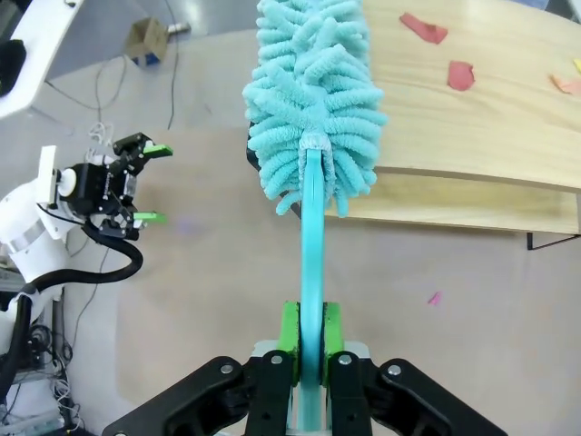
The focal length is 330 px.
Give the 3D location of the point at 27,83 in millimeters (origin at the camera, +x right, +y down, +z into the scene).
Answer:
(-848, -480, 790)

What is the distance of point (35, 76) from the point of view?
2.576 ft

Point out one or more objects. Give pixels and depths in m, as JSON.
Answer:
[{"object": "teal duster", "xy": [313, 91], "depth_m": 0.136}]

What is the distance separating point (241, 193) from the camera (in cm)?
61.7

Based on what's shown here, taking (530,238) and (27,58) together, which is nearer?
(530,238)

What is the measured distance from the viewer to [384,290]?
0.508 m

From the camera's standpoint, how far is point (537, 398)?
0.382 m

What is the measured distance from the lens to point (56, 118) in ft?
3.648

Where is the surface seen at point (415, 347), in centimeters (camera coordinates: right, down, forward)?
(21.4, 19.2, 47.7)

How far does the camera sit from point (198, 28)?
1.133 metres

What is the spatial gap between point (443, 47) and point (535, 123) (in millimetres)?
93

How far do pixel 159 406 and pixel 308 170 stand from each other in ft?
0.332

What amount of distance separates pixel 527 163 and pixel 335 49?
157 mm

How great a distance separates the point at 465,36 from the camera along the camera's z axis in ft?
0.671

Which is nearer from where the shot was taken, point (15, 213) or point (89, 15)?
point (15, 213)

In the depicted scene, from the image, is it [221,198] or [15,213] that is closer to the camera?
[15,213]

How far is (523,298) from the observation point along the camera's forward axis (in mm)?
426

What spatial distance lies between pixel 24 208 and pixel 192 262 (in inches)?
13.17
